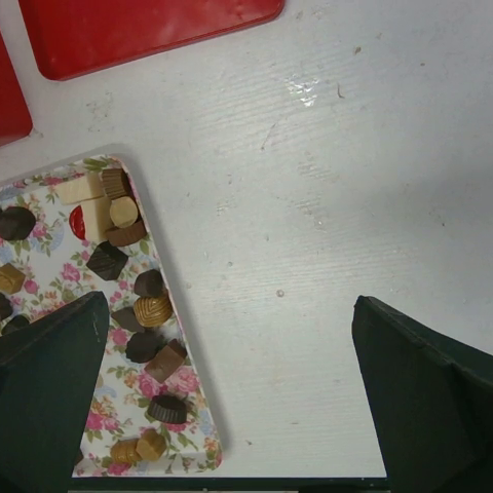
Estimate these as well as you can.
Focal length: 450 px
[INFO] the chocolate at column 106, row 262 width (real): 3 cm.
[INFO] the red lid at column 91, row 35 camera distance: 34 cm.
[INFO] spatial distance the red lid at column 91, row 35 to the chocolate at column 106, row 262: 18 cm.
[INFO] lens-to-tray at column 51, row 254 distance: 40 cm.
[INFO] the chocolate at column 106, row 262 depth from viewpoint: 37 cm.
[INFO] lens-to-brown cube at column 9, row 277 distance: 41 cm.
